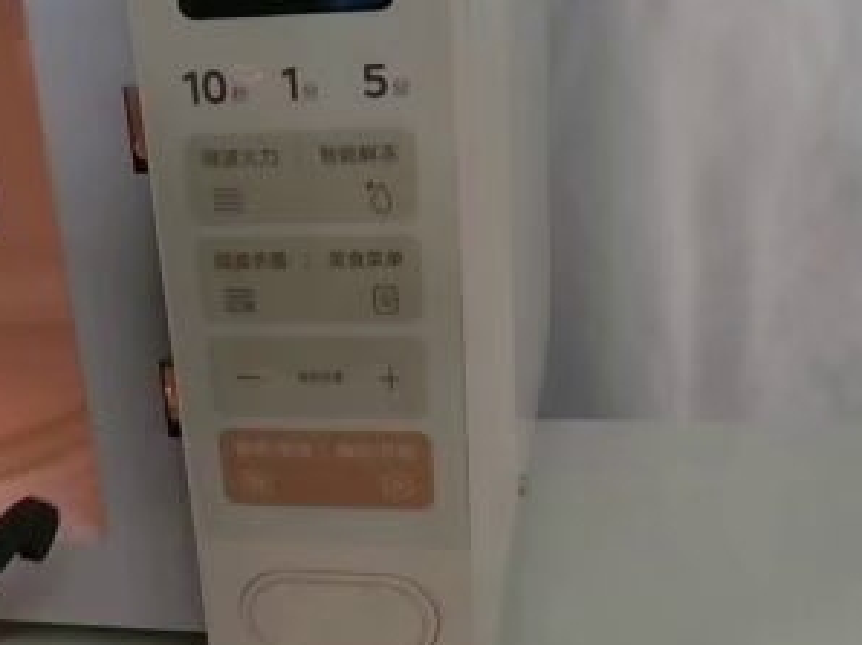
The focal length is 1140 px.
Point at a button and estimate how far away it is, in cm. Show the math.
Location: (299, 611)
Endpoints: (243, 609), (439, 621)
Size in pixels = sqrt((439 - 243)**2 + (621 - 609)**2) = 196 px
Actual size ~ 5.7 cm
Distance = focal length * actual size / size in pixels = 1140 * 5.7 / 196 = 33.2 cm
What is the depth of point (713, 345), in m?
0.607
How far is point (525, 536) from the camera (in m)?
0.450
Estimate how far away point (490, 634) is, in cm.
33.2
